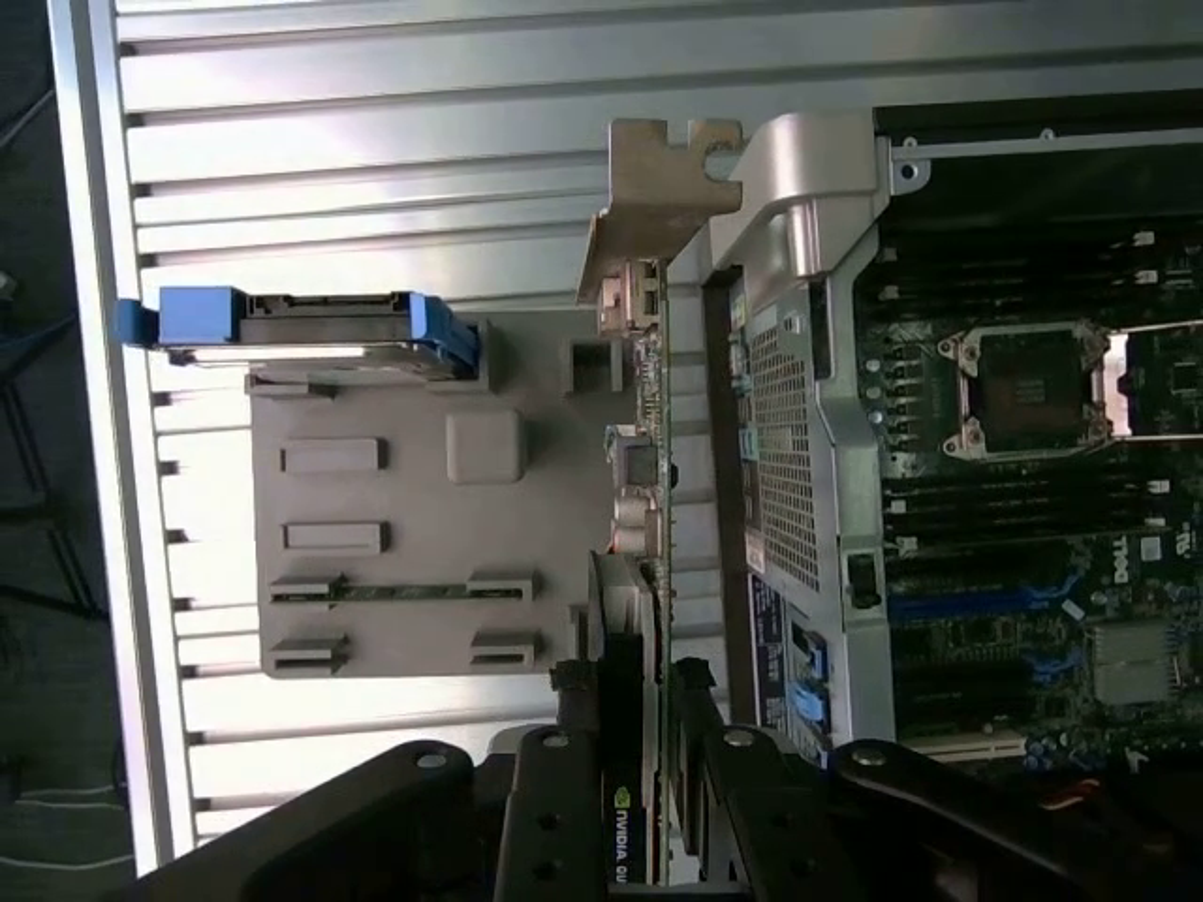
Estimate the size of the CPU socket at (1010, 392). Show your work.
True size ≈ 8.2 cm
Opposite edges: (959, 394), (1102, 389)
Size in the image = √((1102 − 959)² + (394 − 389)²) = 143 px
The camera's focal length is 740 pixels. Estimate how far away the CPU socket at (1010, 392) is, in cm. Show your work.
Distance from the camera = focal length × true size ÷ size in the image = 740 × 8.2 ÷ 143 = 42.4 cm
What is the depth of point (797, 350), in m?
0.28
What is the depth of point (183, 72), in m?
0.42
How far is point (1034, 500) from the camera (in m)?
0.41
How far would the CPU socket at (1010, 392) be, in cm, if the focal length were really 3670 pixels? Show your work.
Distance from the camera = focal length × true size ÷ size in the image = 3670 × 8.2 ÷ 143 = 210.4 cm
